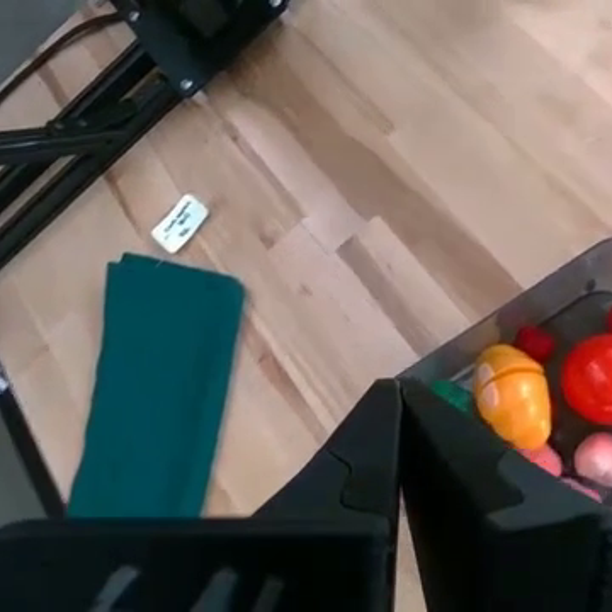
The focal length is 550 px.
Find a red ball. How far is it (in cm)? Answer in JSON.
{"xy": [609, 378], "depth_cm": 32.1}
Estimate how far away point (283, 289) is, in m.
0.45
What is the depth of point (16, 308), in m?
0.53
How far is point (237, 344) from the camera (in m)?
0.45
